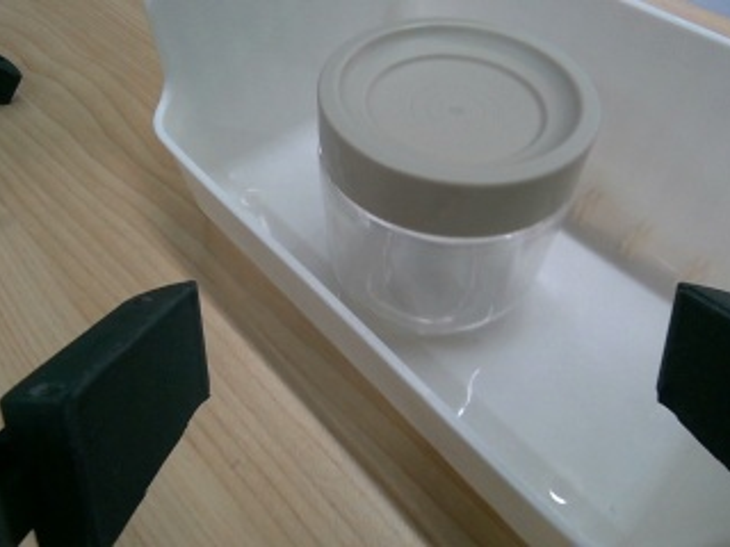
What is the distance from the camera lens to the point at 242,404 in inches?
7.01

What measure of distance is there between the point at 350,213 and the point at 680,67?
0.427 ft

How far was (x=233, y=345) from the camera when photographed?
0.193 m

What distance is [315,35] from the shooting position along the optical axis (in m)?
0.234

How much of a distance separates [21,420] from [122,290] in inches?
6.37

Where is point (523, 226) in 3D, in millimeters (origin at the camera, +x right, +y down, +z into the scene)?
(42, -12, 128)

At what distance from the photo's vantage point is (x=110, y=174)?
250mm

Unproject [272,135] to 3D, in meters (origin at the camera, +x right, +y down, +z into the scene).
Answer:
(-0.046, -0.069, 0.249)

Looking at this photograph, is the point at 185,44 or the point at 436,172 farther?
the point at 185,44

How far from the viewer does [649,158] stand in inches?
7.42

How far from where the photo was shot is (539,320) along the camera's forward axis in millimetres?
194

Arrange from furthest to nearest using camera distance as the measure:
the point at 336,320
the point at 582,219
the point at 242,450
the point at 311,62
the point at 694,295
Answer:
the point at 311,62 > the point at 582,219 > the point at 242,450 > the point at 336,320 > the point at 694,295

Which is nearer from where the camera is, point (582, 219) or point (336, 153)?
point (336, 153)

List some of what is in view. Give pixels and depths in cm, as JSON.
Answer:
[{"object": "jar", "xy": [457, 169], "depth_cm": 11.8}, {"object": "white tray", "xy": [247, 217], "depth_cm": 16.2}]

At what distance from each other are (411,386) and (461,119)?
76 millimetres

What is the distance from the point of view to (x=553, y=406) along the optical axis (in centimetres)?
17.4

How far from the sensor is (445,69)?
154 mm
